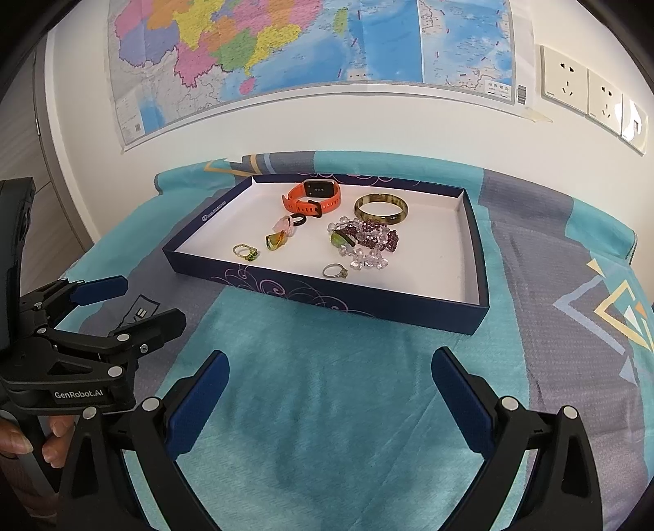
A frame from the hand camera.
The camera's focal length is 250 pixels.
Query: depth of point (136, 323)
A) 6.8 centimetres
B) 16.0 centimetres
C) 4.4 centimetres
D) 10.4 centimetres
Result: D
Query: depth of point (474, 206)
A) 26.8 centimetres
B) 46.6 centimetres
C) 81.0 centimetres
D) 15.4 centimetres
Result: A
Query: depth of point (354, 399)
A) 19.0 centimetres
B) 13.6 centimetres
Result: B
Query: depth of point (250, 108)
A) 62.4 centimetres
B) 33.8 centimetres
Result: B
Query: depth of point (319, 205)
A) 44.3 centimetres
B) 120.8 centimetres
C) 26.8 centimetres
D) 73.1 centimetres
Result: C
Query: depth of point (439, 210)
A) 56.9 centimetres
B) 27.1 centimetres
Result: B
